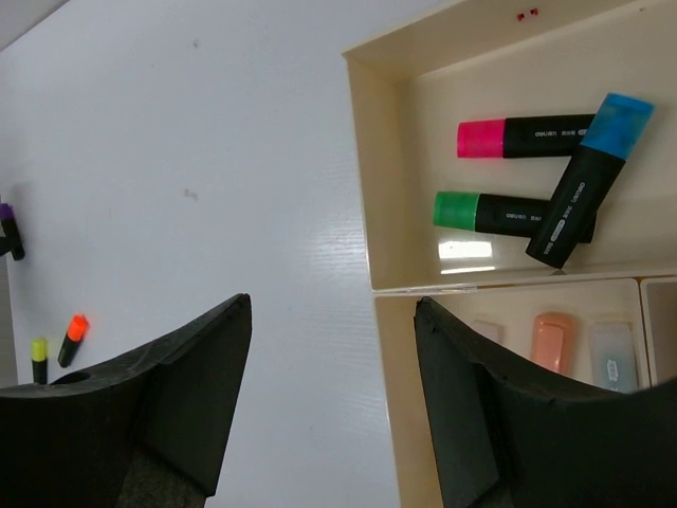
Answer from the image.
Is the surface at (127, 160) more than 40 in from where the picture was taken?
nope
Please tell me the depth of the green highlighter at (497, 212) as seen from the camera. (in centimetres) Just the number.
28.3
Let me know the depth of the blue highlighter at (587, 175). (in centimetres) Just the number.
24.4
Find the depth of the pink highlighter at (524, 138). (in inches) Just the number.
10.7
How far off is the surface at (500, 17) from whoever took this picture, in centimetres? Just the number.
25.3
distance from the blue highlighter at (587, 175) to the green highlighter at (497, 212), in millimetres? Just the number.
59
